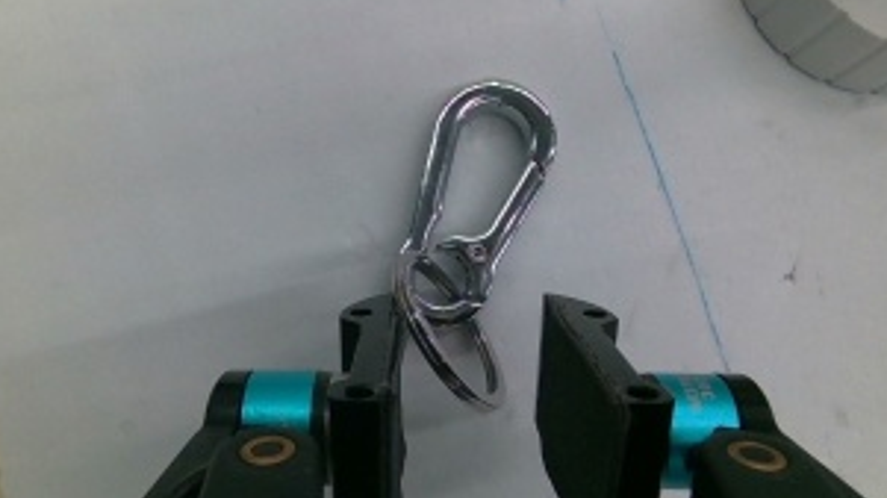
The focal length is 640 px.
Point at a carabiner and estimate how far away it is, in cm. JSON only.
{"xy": [499, 98], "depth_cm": 12.2}
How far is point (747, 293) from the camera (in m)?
0.126
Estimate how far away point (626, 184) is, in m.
0.125
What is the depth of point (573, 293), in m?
0.123
